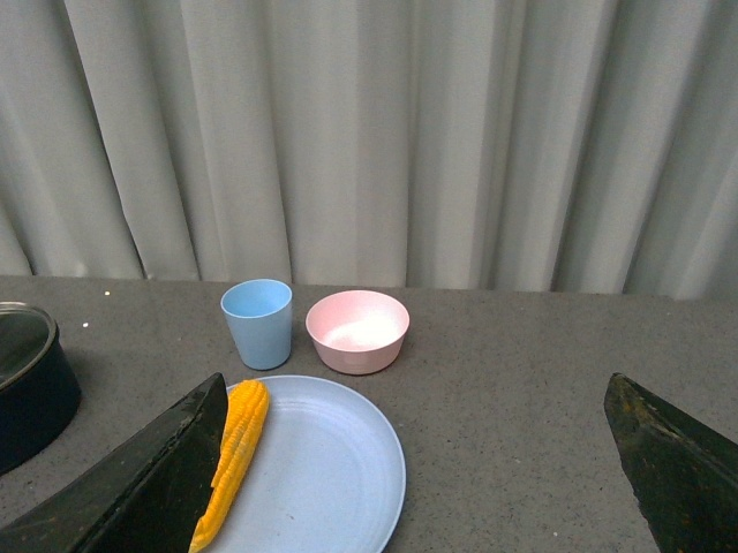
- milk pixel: can't see any milk
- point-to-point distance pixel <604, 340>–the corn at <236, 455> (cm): 45
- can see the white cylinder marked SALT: no
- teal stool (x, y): no teal stool visible
